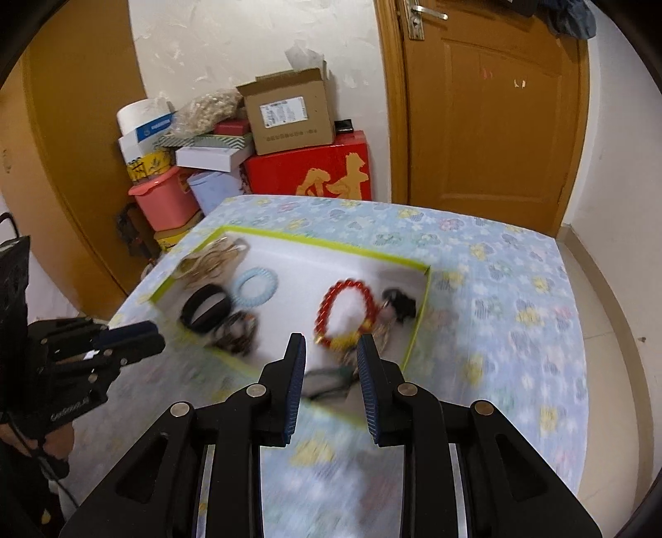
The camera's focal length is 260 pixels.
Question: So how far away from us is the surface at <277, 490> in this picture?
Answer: roughly 0.135 meters

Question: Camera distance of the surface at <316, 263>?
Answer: roughly 0.290 meters

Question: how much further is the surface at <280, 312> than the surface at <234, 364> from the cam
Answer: roughly 0.035 meters

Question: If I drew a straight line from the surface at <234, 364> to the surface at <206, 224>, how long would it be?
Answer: roughly 0.298 meters

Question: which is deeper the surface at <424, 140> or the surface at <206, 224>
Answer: the surface at <424, 140>

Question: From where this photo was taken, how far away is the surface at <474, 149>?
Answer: roughly 0.731 meters

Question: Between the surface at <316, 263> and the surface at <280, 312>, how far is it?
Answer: roughly 0.073 meters

